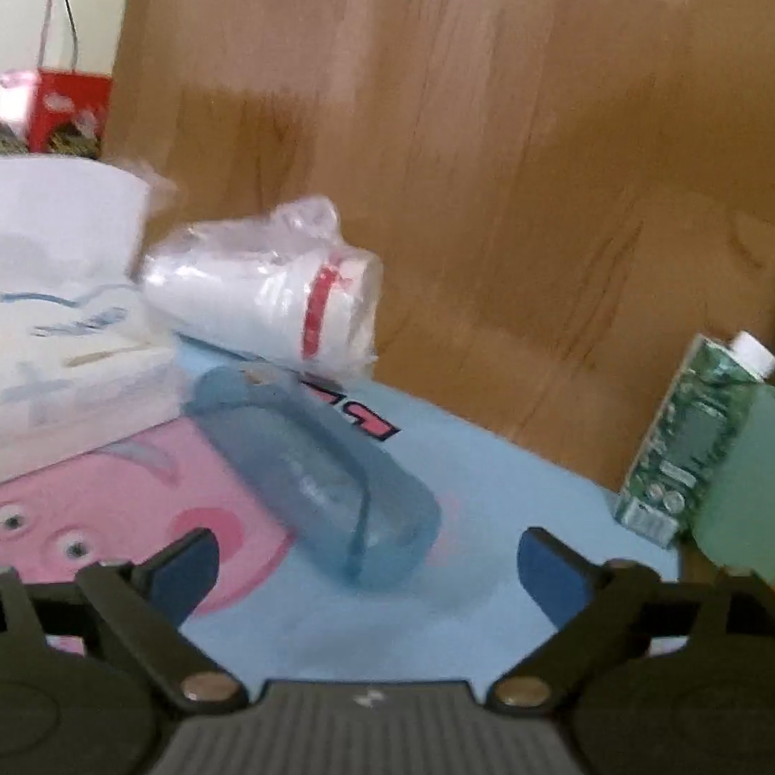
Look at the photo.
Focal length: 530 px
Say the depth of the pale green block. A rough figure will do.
Its depth is about 230 mm.
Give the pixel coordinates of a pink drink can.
This photo doesn't show any pink drink can.
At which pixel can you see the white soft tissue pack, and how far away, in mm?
[16, 385], 182 mm
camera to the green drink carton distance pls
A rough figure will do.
Roughly 255 mm from the viewpoint.
